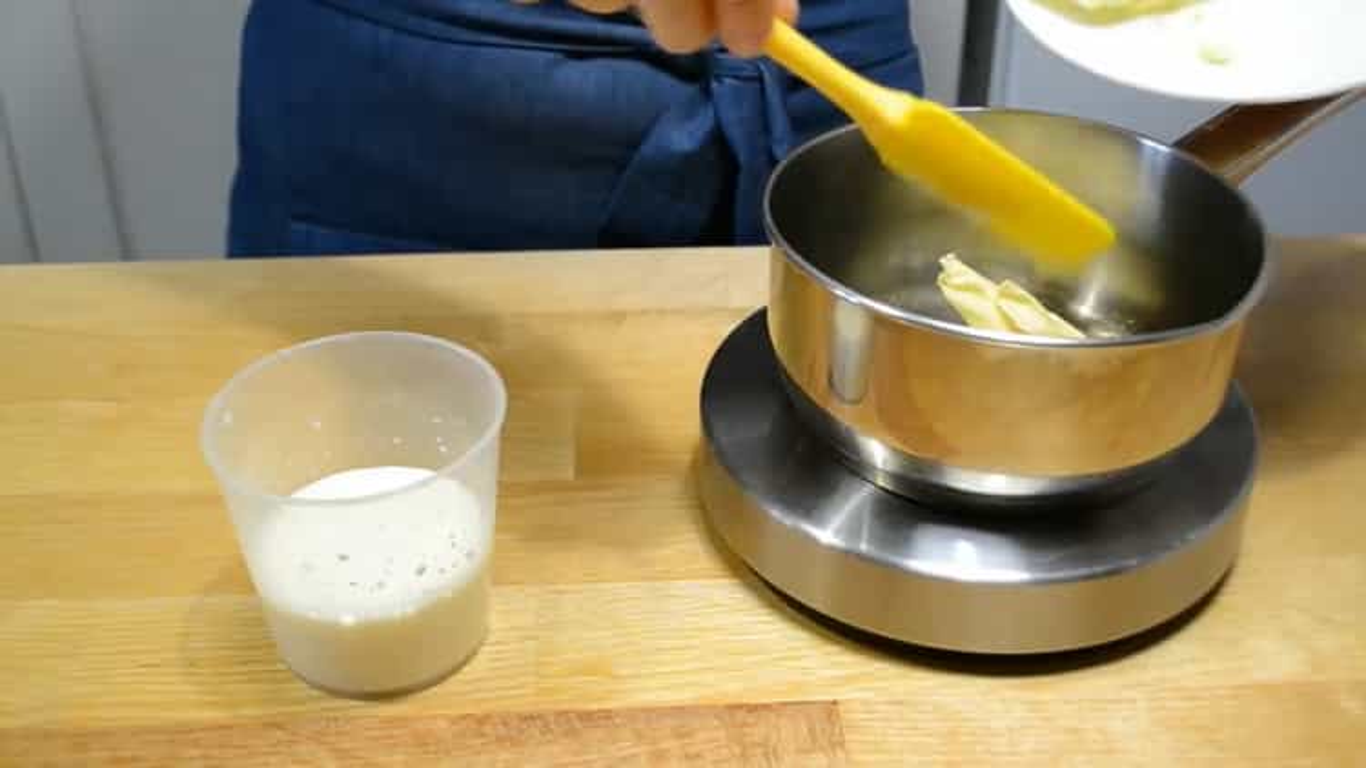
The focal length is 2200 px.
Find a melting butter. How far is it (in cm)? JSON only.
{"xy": [999, 304], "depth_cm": 77.8}
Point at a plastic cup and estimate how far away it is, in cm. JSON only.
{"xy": [365, 505], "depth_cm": 67.9}
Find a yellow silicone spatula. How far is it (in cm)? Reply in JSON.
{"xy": [955, 159], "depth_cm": 75.3}
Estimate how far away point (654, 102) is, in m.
0.990
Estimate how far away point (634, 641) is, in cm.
72.7
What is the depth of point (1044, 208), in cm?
76.4
